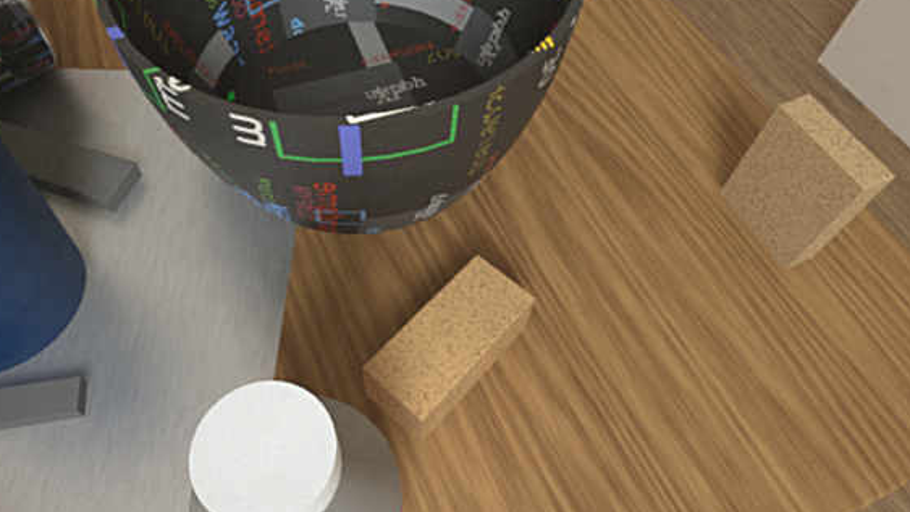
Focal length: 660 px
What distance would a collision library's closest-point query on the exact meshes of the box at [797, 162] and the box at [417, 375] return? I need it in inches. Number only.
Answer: 5.4
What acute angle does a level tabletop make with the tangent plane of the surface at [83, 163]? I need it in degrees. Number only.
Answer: 0
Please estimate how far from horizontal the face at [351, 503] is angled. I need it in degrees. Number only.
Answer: 64
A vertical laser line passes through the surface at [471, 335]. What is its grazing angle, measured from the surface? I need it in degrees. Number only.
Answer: 90
